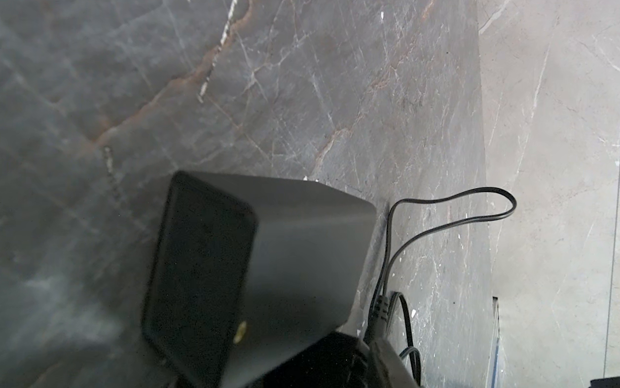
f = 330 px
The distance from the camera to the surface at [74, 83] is 6.0 cm.
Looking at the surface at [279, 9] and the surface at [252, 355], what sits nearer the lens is the surface at [252, 355].
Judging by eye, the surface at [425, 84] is 24.7 cm from the camera.
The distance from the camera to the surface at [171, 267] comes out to 7.0 cm.
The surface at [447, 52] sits 30.3 cm from the camera.
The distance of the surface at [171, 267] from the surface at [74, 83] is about 3.7 cm.
